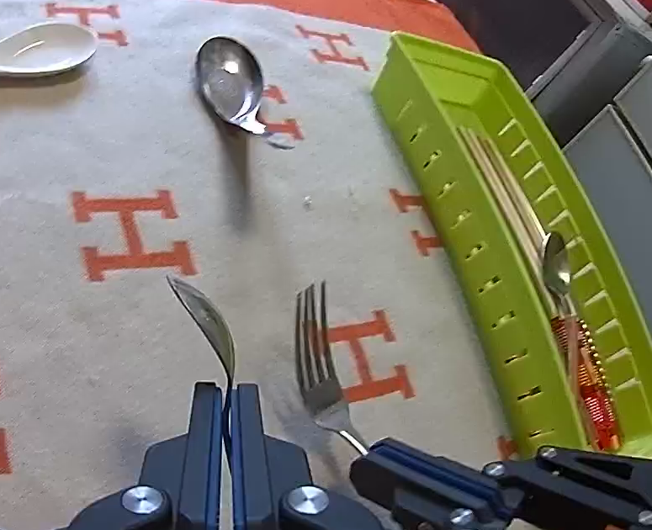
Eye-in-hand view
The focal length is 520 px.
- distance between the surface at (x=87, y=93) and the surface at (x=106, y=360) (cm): 14.1
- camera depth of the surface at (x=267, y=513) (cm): 7.9
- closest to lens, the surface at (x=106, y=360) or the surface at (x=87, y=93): surface at (x=106, y=360)
